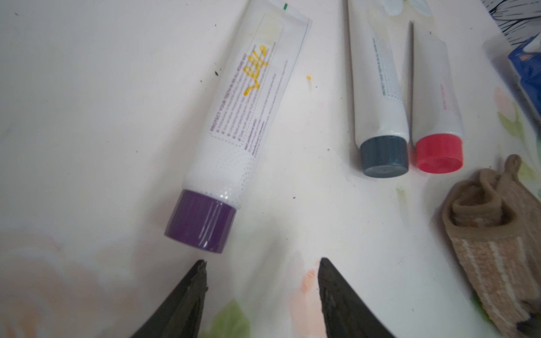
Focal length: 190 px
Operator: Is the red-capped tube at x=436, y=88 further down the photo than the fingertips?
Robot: No
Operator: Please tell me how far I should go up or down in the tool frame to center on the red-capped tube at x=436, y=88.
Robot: 7.0 cm up
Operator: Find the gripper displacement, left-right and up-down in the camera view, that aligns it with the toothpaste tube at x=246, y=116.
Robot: 1.1 cm to the left, 6.4 cm up
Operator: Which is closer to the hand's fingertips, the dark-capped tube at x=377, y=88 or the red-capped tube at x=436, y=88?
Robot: The dark-capped tube
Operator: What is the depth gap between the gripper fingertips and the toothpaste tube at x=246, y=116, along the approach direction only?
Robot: Around 3.9 cm
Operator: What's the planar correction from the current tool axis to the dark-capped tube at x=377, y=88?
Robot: 7.9 cm to the right, 7.3 cm up
